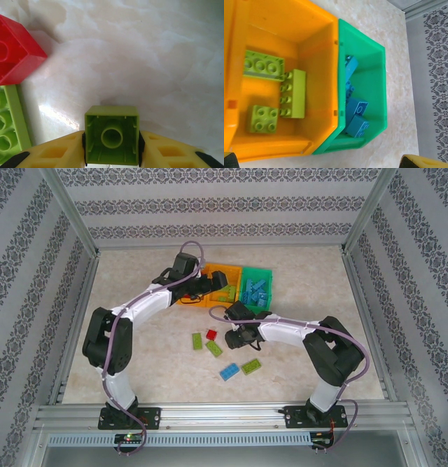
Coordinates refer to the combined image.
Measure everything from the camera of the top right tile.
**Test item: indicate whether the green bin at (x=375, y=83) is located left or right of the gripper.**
right

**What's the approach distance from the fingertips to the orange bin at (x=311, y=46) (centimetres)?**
17.4 centimetres

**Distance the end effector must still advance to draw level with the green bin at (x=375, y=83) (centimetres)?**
21.2 centimetres

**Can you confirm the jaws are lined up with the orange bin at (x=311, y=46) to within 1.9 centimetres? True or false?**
false

